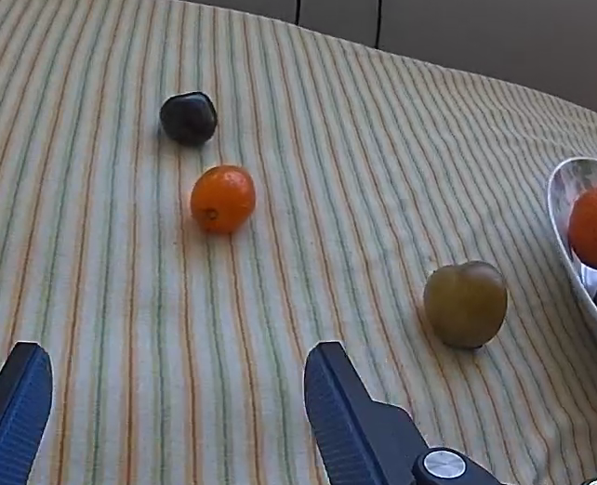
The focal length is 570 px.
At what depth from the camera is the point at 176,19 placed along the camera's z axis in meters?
0.315

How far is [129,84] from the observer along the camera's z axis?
10.23 inches

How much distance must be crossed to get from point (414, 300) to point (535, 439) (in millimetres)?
75

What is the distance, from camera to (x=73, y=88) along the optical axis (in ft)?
0.799

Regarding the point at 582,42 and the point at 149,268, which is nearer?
the point at 149,268

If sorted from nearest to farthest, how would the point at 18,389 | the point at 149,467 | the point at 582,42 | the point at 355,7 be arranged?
the point at 18,389 → the point at 149,467 → the point at 355,7 → the point at 582,42

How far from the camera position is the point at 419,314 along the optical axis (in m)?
0.224

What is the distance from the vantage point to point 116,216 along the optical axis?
0.203 metres

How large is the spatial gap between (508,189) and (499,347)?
116mm

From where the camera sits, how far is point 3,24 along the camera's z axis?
264mm

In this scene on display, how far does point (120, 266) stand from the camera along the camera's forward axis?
7.45 inches

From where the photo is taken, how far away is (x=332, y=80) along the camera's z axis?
321mm

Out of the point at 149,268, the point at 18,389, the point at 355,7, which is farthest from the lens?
the point at 355,7

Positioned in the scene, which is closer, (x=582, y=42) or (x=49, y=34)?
(x=49, y=34)

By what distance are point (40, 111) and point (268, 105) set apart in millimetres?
112

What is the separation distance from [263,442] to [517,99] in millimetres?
336

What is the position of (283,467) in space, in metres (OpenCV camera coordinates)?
(-0.002, 0.066, 0.160)

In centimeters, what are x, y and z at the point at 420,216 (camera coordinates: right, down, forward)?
(5.8, -1.2, 26.5)

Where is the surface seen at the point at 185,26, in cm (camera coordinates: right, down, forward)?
(-6.3, -12.6, 31.3)

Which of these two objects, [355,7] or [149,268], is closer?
[149,268]

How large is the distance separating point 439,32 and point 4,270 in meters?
0.499

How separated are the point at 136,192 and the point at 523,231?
19.6 cm

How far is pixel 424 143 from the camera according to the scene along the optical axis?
1.011ft
